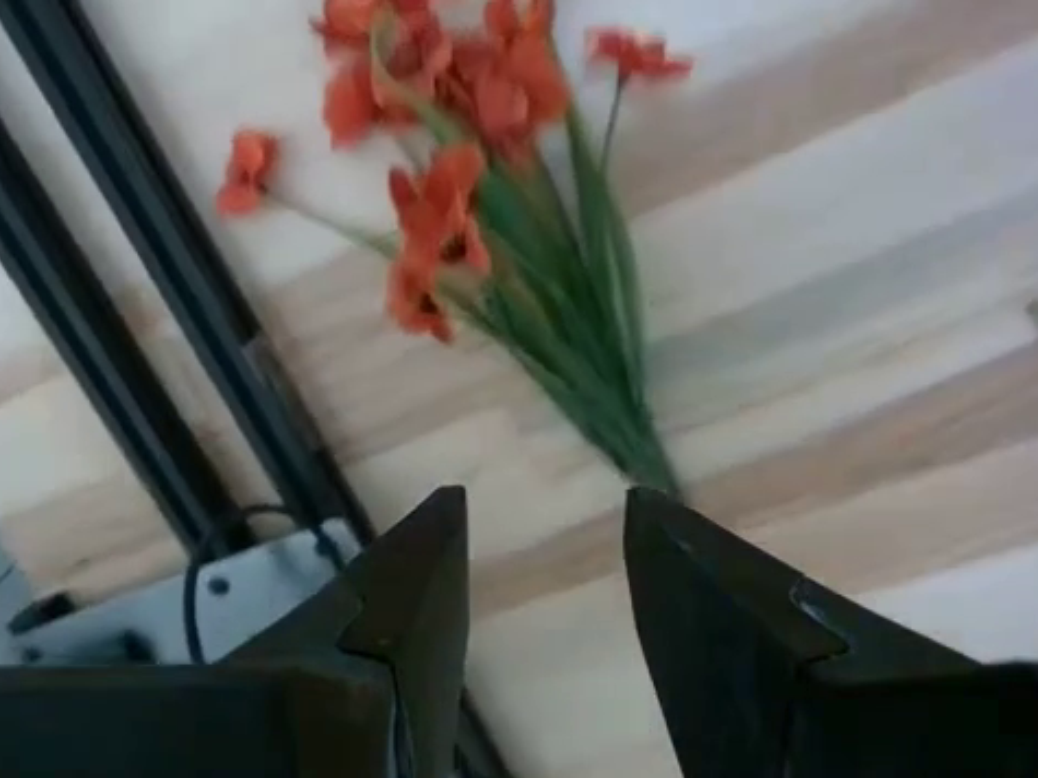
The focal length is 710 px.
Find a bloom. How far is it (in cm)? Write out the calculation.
Pixel: (252, 143)
Edge pixels: (236, 214), (259, 132)
Span in the image = √((259 - 236)² + (214 - 132)²) = 85 px
True span ≈ 3.1 cm
Depth = focal length · true span / span in the image = 710 · 3.1 / 85 = 25.9 cm
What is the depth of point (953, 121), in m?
0.230
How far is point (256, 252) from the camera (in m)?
0.279
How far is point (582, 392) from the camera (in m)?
0.269
